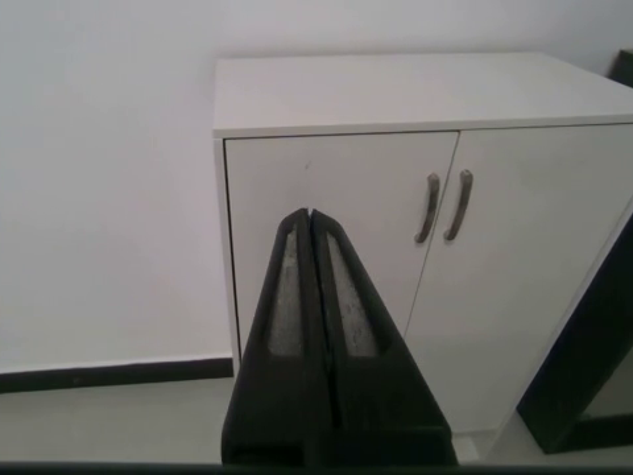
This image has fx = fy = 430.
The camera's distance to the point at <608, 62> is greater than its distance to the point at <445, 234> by 0.201 m.
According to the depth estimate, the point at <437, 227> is 0.494 m from the camera.
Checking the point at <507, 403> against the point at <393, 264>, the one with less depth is the point at <393, 264>.
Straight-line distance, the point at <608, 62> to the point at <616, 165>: 0.310 m.
